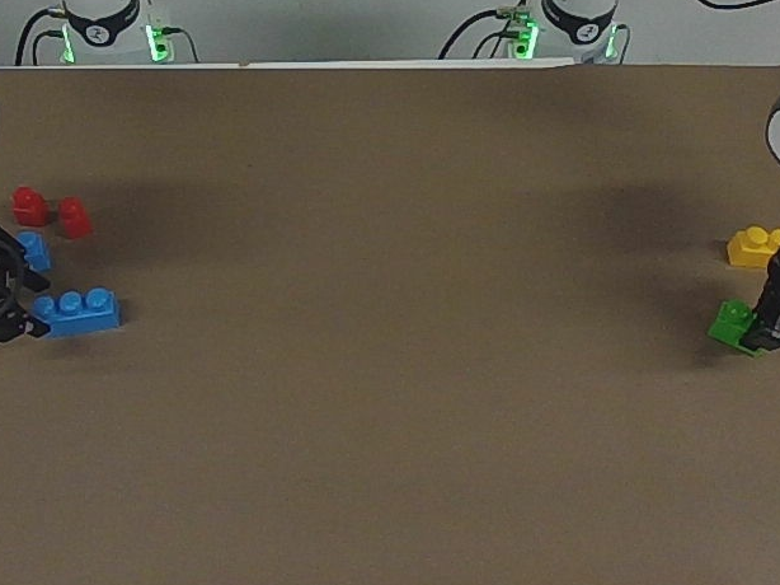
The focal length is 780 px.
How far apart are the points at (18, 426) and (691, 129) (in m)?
1.01
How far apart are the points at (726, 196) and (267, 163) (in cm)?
65.4
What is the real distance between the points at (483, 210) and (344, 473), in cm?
41.1
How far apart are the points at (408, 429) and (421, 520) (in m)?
0.10
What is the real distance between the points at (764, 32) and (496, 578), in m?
1.79
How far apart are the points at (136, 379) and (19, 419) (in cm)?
13.6
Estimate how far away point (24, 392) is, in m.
0.92
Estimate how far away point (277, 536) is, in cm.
83.2
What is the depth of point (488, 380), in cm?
94.1
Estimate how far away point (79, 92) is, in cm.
120.6
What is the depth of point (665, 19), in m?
2.03
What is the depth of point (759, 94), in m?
1.22
